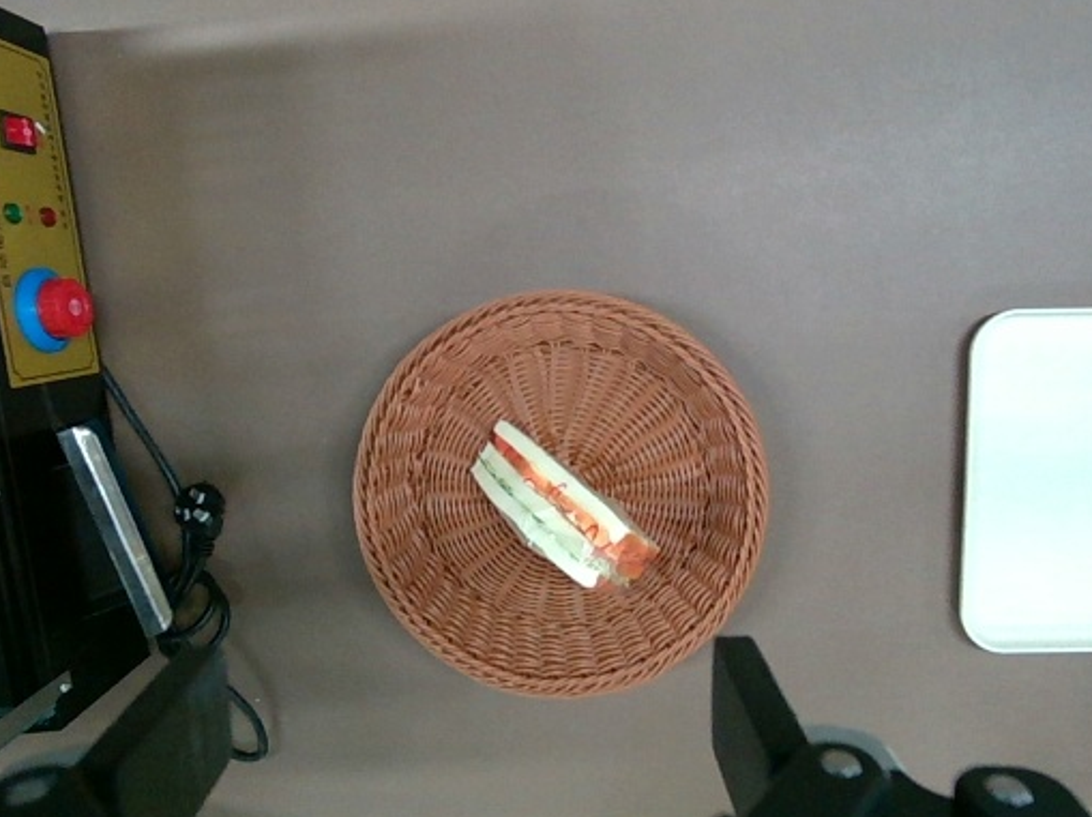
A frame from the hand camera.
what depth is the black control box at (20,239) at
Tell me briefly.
The camera is 0.548 metres from the black control box at (20,239).
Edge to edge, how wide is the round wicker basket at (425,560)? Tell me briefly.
Approximately 0.294 metres.
